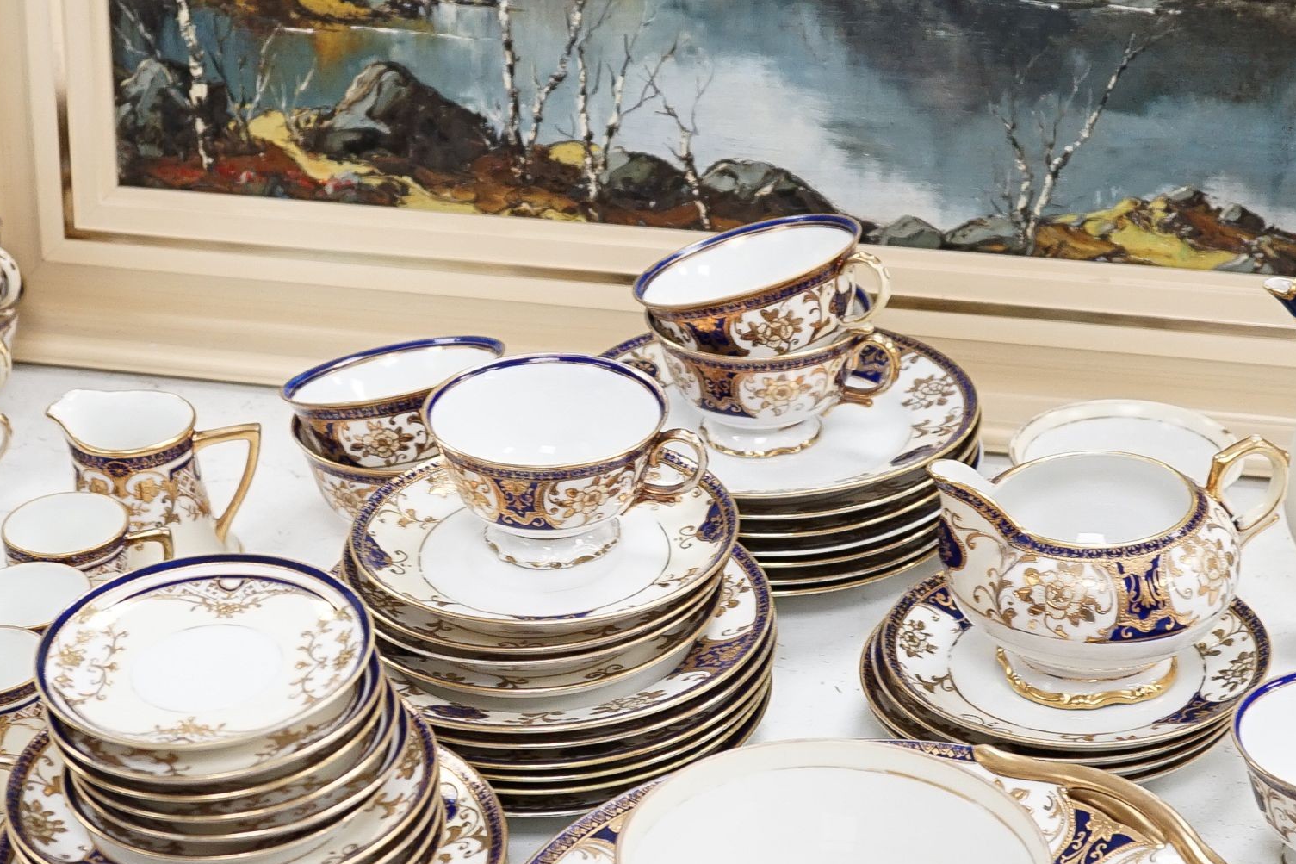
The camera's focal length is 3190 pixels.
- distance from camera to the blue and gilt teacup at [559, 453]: 142.3 cm
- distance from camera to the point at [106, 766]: 117.5 cm
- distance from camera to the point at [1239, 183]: 150.1 cm
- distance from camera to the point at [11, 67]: 160.7 cm
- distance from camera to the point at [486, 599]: 132.7 cm
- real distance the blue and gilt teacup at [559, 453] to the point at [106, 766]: 32.1 cm
